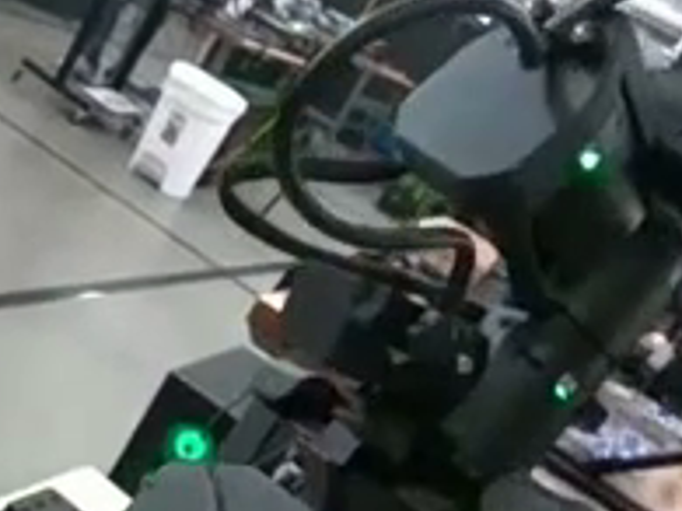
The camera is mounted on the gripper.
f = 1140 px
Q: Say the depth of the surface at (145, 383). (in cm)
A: 347.9
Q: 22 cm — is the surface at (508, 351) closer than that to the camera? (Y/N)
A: N
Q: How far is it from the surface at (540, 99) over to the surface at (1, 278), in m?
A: 3.419
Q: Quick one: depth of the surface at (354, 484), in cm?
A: 40.3
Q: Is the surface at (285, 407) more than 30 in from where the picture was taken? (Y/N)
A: N
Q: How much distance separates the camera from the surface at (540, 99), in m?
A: 0.374
